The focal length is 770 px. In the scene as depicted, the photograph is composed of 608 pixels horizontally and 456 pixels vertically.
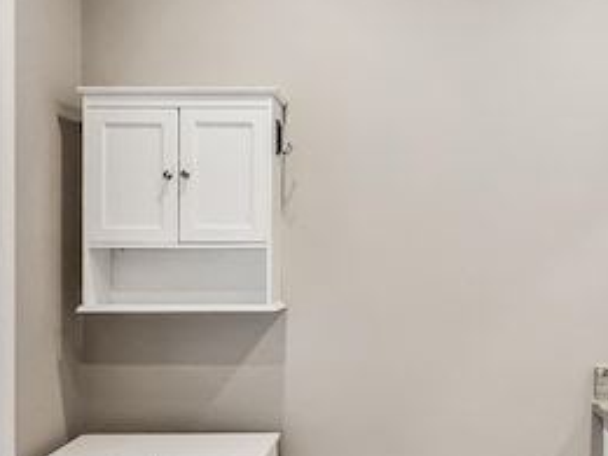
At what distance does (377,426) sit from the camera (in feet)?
7.85

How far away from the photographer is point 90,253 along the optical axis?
7.64ft

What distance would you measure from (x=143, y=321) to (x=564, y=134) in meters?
1.44

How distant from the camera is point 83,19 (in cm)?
257

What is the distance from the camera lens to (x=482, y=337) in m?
2.35

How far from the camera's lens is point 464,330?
2.36 metres

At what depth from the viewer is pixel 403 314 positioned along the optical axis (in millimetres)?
2389

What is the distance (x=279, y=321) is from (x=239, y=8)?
38.9 inches

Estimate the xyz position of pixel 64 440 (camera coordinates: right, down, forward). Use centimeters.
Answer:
(-69, 63, 239)

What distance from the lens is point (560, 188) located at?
7.61ft

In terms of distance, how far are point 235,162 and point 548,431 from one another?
4.13 feet

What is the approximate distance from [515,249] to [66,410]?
4.74 feet

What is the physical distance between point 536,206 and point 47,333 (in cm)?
148

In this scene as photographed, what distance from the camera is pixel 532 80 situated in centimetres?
235

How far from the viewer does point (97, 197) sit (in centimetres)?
230

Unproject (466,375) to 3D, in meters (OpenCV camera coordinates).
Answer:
(0.51, 0.46, 2.35)

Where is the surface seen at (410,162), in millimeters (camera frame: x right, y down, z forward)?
(339, -205, 2400)

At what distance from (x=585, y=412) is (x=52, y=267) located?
1.65 metres
